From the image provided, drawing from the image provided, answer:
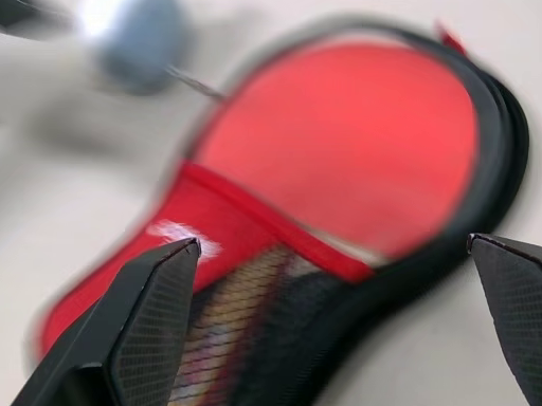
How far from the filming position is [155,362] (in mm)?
74

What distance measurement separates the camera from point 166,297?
0.081m

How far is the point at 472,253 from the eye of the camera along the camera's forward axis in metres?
0.102

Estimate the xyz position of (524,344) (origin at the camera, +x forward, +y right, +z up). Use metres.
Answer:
(0.078, 0.050, -0.028)

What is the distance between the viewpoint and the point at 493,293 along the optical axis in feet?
0.298

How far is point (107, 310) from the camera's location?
6.8 cm

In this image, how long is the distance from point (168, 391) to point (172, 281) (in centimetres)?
2.2

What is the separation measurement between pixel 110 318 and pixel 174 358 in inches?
0.98

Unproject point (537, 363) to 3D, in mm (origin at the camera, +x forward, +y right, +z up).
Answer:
(73, 49, -30)

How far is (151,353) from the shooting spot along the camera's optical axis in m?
0.073

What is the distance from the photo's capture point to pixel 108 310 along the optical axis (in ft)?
0.222

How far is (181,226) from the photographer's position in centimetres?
18.4

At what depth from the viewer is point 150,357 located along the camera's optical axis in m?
0.072

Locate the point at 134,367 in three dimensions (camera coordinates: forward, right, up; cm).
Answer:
(6.6, -2.2, -2.6)
